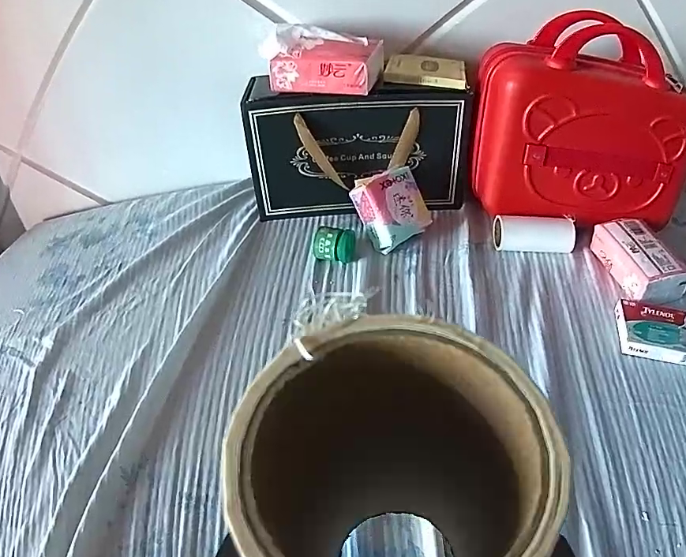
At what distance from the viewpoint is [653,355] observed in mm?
460

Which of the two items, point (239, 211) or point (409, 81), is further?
point (239, 211)

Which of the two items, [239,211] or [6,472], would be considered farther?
[239,211]

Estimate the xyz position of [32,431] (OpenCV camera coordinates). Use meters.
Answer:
(-0.358, 0.153, 0.449)

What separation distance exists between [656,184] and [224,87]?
617mm

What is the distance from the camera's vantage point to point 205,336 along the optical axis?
52.9cm

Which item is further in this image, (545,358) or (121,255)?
(121,255)

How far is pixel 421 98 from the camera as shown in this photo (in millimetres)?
556

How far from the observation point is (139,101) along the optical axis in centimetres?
66.7

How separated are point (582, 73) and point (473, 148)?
17.8 centimetres

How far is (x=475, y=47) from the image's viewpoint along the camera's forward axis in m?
0.640

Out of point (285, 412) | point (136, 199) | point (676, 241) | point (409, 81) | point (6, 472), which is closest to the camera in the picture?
point (285, 412)

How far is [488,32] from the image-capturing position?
0.624m

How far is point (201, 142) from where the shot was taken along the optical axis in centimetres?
72.9

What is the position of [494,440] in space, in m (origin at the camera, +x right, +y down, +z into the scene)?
(0.025, 0.026, 0.073)

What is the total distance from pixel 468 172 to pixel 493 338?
25.0 cm

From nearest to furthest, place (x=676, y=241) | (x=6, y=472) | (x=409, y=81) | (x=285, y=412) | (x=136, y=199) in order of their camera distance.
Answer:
(x=285, y=412)
(x=6, y=472)
(x=409, y=81)
(x=676, y=241)
(x=136, y=199)

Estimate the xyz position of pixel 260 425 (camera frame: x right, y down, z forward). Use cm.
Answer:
(-1.2, 2.0, 6.4)

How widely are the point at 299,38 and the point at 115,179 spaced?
1.342 feet

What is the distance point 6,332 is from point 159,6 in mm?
495

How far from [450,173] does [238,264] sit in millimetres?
302

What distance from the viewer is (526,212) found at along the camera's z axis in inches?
23.60

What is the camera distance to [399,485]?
110mm
